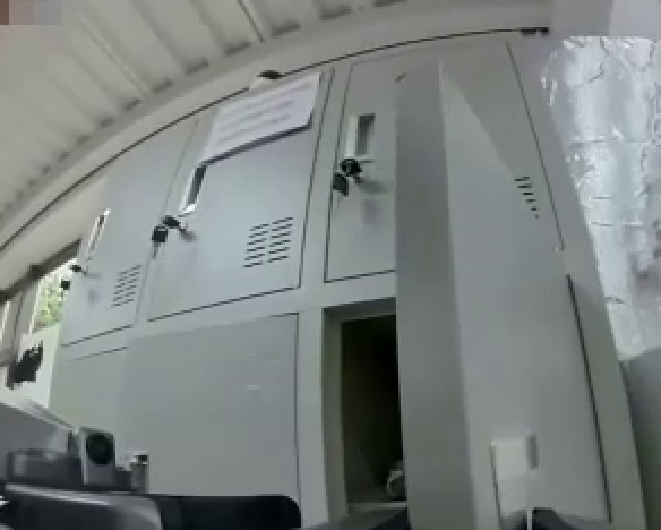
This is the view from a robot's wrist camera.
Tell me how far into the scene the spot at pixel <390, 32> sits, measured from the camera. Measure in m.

Somewhere near 1.368 meters.

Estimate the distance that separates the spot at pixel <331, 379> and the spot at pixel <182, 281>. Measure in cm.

I get 27.9 centimeters.

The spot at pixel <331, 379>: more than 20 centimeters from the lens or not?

Yes.

